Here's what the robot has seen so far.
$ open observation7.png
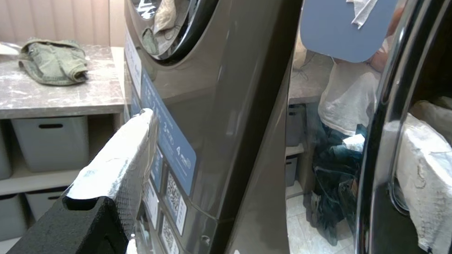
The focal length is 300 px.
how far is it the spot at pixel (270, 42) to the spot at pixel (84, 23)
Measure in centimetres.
135.7 cm
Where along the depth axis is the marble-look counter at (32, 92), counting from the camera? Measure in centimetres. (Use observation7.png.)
109.0 cm
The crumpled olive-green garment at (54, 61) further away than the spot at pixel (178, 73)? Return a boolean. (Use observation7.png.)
true
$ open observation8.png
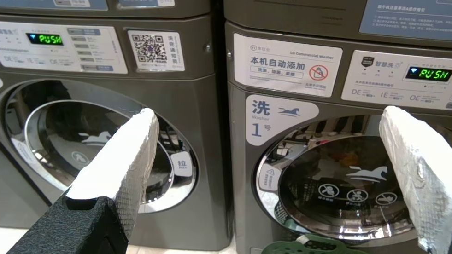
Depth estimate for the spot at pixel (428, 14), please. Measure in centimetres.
42.1 cm
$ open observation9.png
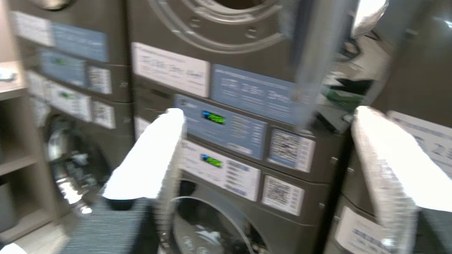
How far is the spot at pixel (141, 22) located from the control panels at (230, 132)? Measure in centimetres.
39.8 cm
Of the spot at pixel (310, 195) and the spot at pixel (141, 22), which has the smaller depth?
the spot at pixel (310, 195)
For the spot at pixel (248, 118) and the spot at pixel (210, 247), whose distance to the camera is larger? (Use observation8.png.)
the spot at pixel (210, 247)
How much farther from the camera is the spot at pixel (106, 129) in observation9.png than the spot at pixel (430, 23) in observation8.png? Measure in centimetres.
72.4 cm
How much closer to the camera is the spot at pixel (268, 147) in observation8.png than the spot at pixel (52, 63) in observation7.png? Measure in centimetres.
47.3 cm
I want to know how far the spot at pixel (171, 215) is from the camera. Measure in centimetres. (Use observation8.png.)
104.7 cm
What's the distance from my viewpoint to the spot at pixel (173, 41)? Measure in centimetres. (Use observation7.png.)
43.9 cm
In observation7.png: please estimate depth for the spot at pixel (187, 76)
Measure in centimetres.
42.1 cm
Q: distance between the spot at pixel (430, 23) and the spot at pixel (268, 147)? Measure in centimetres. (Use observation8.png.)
40.3 cm
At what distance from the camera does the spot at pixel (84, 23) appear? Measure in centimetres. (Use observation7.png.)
141.3 cm
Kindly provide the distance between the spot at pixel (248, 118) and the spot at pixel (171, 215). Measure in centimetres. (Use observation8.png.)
55.5 cm
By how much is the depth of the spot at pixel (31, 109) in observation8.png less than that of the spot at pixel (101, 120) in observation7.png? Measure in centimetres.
57.4 cm
